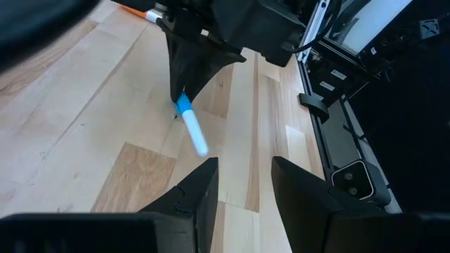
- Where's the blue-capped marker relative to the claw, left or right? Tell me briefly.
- I'm going with left.
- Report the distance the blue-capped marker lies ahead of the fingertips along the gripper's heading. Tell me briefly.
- Approximately 130 mm.
